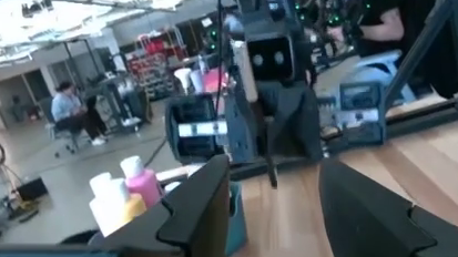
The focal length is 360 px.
1. Should the gripper head right in the camera's view if it wants to get sideways closer to the pink bottle at pixel <142, 180>?
[A] yes [B] no
[B]
2. If the camera swivels sideways, in which direction, left or right, does the pink bottle at pixel <142, 180> get centred before it is lost?
[A] left [B] right
[A]
